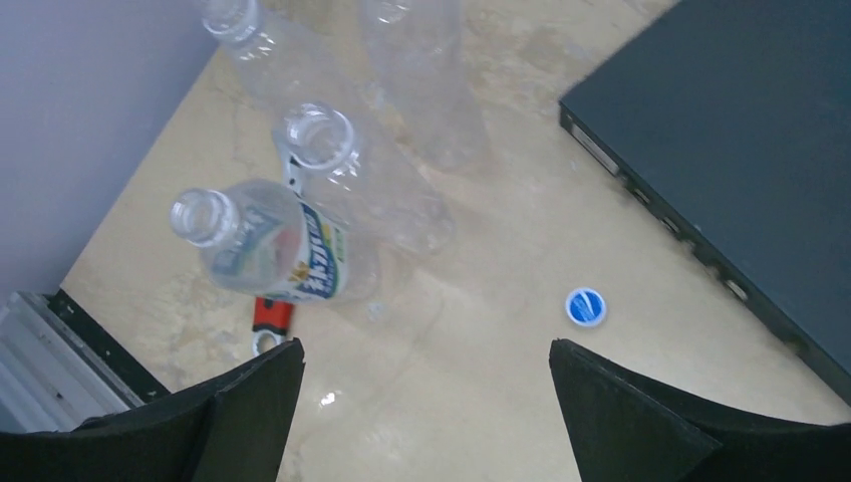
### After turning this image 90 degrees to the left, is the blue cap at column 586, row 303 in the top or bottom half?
Top

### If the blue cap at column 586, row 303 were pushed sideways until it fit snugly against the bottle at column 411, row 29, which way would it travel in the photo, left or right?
Left

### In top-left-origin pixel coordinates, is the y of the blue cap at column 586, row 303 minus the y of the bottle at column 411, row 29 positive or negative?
Positive

